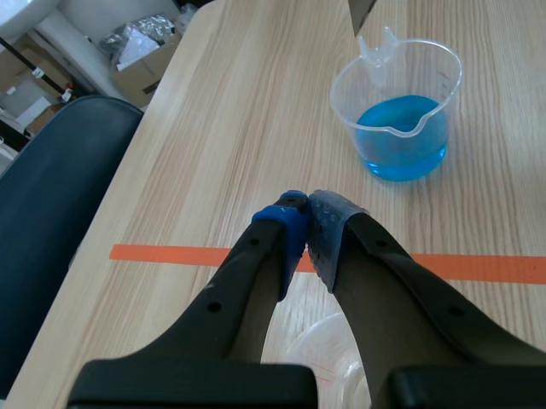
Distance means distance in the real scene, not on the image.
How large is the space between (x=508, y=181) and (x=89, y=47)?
2401 millimetres

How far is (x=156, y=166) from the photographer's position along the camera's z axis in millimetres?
460

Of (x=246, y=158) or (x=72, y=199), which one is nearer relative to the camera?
(x=246, y=158)

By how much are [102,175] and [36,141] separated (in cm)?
10.1

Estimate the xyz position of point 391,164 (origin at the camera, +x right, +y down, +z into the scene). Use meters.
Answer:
(0.094, -0.037, 0.273)

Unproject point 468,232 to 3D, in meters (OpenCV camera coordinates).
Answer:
(0.148, 0.017, 0.255)

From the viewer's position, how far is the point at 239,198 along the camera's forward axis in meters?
0.37

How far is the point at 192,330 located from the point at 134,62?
2278mm

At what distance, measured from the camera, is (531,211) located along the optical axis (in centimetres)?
24.5

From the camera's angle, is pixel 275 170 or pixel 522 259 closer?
pixel 522 259

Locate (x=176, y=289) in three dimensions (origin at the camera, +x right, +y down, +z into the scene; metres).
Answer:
(-0.101, 0.080, 0.339)

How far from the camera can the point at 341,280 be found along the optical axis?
10.6 centimetres

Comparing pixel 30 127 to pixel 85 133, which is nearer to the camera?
pixel 85 133

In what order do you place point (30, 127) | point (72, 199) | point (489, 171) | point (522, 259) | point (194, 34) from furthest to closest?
1. point (30, 127)
2. point (194, 34)
3. point (72, 199)
4. point (489, 171)
5. point (522, 259)

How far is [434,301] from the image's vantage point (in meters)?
0.07

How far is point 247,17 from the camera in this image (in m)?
0.58

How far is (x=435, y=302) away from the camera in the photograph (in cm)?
6.8

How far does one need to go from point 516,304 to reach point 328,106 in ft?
0.88

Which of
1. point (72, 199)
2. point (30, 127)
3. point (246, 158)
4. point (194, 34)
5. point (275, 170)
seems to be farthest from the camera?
point (30, 127)

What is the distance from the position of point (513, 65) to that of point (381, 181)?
0.562 ft

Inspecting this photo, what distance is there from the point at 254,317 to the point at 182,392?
0.117 ft

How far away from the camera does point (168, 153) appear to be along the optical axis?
46.4cm

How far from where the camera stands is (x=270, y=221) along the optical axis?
0.10 m
